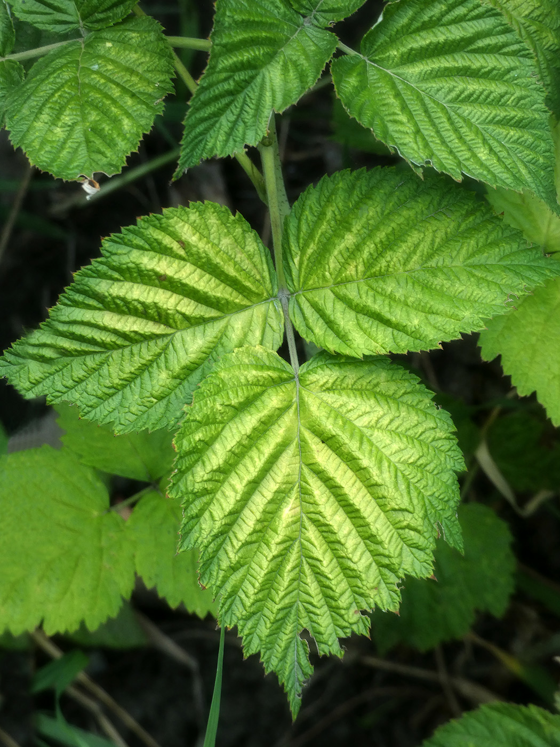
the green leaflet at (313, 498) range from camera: 20.2 cm.
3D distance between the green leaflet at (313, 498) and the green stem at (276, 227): 7.1 cm.
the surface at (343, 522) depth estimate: 20.1 cm.
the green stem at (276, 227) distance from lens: 21.2 cm.
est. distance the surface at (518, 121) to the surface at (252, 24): 6.7 cm.
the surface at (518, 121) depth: 19.2 cm.
